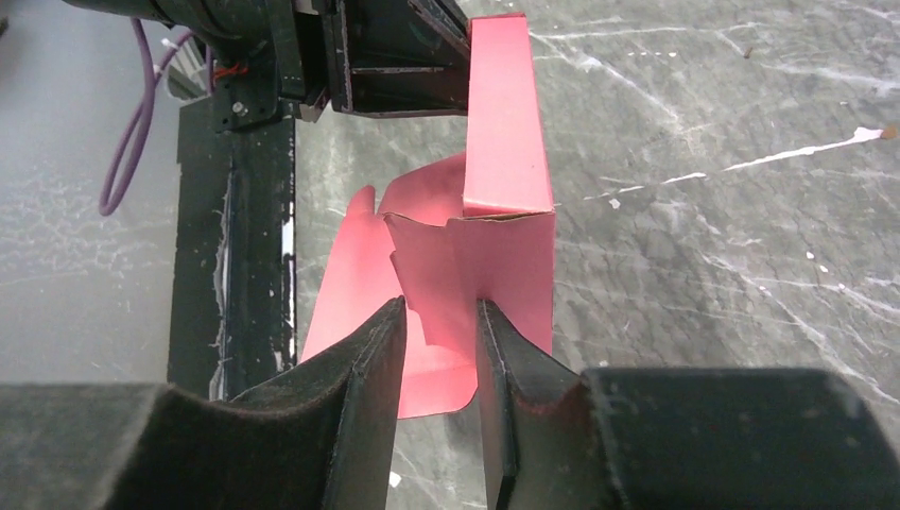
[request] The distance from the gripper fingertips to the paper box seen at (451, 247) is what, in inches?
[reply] 0.9 inches
